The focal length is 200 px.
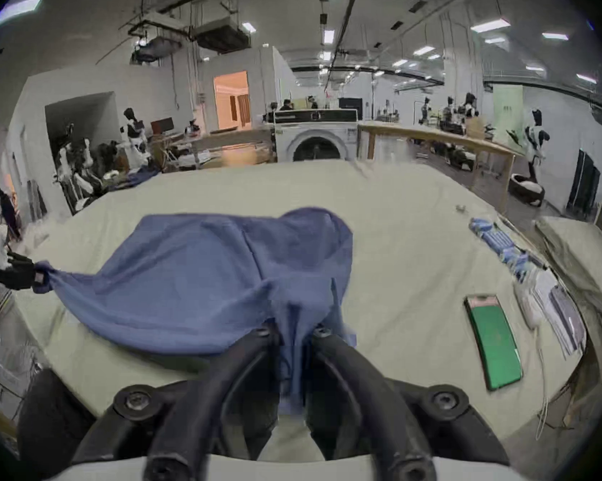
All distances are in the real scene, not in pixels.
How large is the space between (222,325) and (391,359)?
0.213 metres

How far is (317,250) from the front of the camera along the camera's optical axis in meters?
0.362

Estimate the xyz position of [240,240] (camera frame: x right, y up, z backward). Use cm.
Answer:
(-11.9, -0.1, -39.2)

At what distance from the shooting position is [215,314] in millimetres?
261

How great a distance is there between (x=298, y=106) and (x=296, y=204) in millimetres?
6806

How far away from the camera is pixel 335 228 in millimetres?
407

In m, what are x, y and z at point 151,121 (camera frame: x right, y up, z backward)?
(-3.908, 3.122, -3.776)

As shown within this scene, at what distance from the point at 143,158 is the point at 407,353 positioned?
4302 millimetres

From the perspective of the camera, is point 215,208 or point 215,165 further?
point 215,165

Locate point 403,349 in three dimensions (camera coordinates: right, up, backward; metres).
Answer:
(0.134, -0.142, -0.220)

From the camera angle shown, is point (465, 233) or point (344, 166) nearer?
point (465, 233)

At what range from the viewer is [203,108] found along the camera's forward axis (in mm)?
4995

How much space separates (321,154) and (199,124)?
5606mm

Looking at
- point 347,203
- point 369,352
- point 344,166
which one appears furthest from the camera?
point 344,166

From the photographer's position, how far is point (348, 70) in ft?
18.173

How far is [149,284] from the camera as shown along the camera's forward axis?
1.015 feet

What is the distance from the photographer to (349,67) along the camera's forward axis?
552.0 cm

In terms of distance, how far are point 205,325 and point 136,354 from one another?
12.4cm

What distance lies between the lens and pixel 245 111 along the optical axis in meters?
5.346

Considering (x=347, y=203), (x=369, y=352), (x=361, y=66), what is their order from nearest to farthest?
(x=369, y=352) → (x=347, y=203) → (x=361, y=66)

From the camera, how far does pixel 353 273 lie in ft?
1.115

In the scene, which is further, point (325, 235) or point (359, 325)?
point (325, 235)

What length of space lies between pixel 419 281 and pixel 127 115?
446.2 cm
